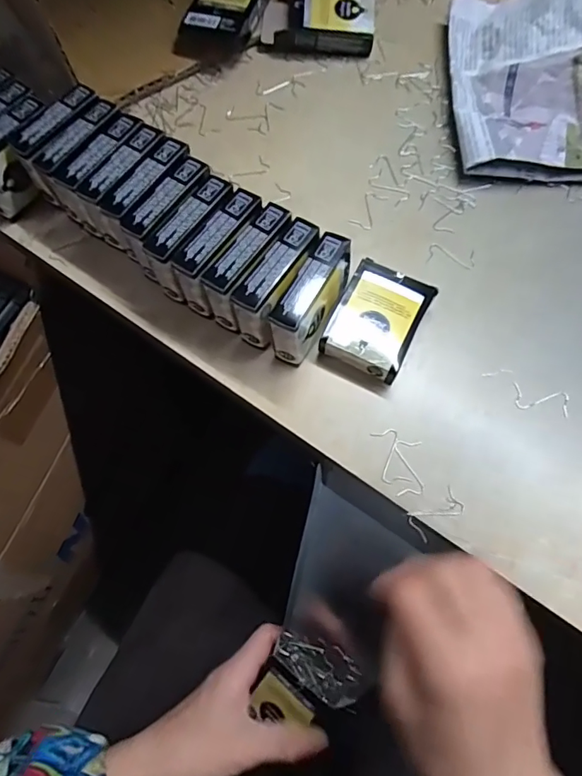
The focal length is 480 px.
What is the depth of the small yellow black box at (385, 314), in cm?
33.0
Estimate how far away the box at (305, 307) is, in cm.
31.5
